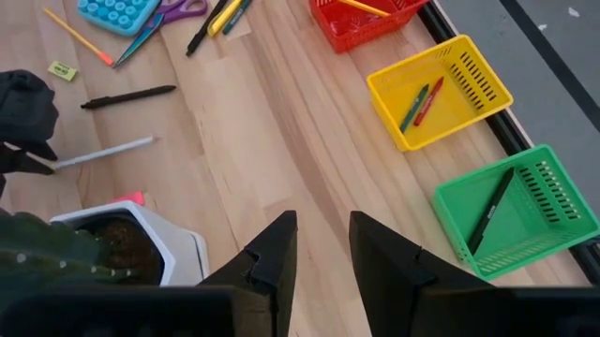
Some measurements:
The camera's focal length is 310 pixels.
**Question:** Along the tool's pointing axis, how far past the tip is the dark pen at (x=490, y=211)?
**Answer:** The forward offset of the dark pen at (x=490, y=211) from the gripper's fingertips along the tool axis is 9.9 in.

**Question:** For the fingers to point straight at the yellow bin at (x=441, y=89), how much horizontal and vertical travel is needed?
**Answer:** For a straight-on approach to the yellow bin at (x=441, y=89), shift the end effector 7.8 in to the right and 0.5 in up.

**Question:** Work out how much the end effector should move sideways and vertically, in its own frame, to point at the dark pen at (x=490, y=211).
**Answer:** To center the dark pen at (x=490, y=211) on the tool axis, the gripper moves 9.4 in to the right and 5.1 in down.

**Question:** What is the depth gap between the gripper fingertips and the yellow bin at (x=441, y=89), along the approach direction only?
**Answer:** The approach depth from the fingertips to the yellow bin at (x=441, y=89) is about 14.2 in.

